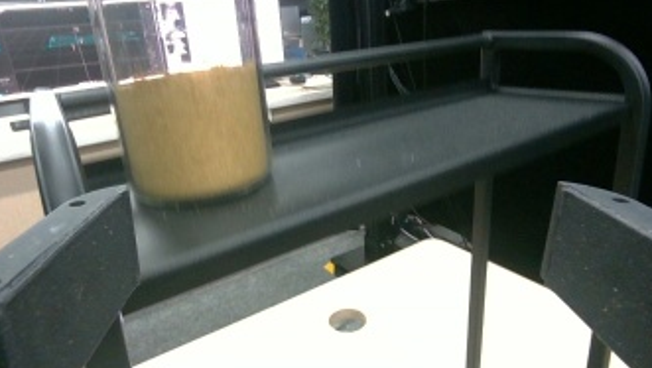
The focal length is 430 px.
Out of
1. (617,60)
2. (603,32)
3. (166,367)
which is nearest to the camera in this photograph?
(617,60)

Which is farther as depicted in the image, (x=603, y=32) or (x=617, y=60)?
(x=603, y=32)

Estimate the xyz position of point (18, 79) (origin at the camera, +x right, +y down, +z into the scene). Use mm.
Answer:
(-1203, -408, 1587)

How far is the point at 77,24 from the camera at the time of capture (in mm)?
1683

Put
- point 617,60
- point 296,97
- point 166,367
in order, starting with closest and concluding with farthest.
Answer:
1. point 617,60
2. point 166,367
3. point 296,97

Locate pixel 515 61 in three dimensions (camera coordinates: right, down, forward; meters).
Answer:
(0.516, -0.336, 1.181)

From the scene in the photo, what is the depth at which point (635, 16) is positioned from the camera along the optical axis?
94.1 cm

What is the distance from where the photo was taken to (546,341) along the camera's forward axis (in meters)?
0.448

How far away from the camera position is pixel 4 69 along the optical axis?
1.552 m

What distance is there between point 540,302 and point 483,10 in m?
0.961

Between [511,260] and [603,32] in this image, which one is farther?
[511,260]

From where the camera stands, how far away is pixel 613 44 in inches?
10.10

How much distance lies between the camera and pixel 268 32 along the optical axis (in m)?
2.018

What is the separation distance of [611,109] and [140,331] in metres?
1.547

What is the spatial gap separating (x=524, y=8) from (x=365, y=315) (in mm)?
989

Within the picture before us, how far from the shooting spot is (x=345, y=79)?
1.476 meters

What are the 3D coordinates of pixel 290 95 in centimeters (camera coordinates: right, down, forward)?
(-14.4, -35.5, 169.1)

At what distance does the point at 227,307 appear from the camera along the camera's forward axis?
153.4 cm

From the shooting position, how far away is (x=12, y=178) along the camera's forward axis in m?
1.256

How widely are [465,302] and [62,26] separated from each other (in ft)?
6.064

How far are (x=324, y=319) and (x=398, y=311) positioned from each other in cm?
8.8

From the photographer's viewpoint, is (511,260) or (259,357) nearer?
(259,357)

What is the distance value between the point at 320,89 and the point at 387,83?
0.423 m
